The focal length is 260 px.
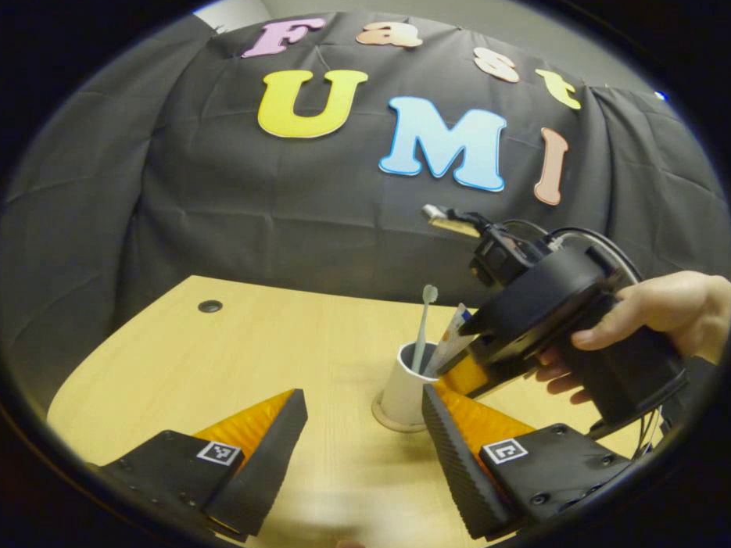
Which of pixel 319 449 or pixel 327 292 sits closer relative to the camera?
pixel 319 449

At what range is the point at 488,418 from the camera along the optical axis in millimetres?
92

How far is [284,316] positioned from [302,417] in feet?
1.501

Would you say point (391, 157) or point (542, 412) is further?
point (391, 157)

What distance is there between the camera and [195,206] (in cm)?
68.0

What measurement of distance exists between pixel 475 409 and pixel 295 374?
340 mm

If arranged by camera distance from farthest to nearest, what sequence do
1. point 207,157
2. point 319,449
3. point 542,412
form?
point 207,157
point 542,412
point 319,449

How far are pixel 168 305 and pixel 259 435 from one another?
594 mm

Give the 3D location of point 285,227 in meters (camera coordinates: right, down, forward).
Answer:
(-0.246, -0.163, 0.734)

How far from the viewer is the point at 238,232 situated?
72.5 cm

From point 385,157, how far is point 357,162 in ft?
0.285

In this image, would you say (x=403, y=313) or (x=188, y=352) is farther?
(x=403, y=313)

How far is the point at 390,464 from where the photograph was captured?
0.225 meters

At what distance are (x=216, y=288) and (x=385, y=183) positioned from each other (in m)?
0.612

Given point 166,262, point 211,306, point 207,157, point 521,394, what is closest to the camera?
point 521,394

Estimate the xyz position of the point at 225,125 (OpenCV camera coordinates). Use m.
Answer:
(-0.473, -0.576, 0.605)

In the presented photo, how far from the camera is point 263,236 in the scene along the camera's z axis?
0.736 m

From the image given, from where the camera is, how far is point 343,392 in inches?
14.02

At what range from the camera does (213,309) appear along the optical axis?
0.513 m

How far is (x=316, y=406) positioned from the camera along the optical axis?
0.313 meters

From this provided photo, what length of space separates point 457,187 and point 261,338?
72.5cm

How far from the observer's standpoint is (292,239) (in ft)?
2.448

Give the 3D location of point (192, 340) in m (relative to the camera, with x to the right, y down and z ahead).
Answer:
(-0.337, 0.145, 0.386)
